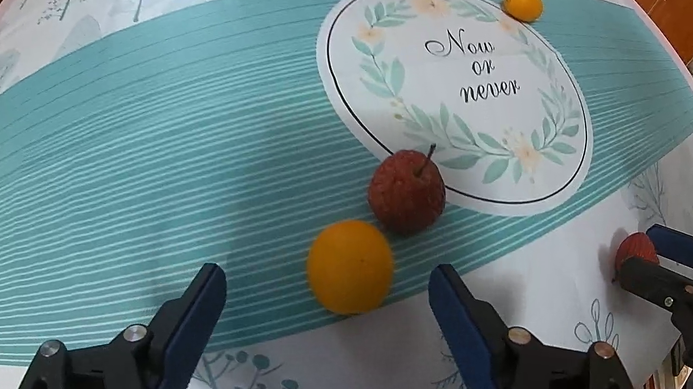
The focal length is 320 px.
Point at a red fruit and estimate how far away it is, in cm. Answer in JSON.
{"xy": [405, 187], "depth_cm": 12.1}
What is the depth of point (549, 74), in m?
0.190
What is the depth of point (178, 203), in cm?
14.2
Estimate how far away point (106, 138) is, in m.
0.156
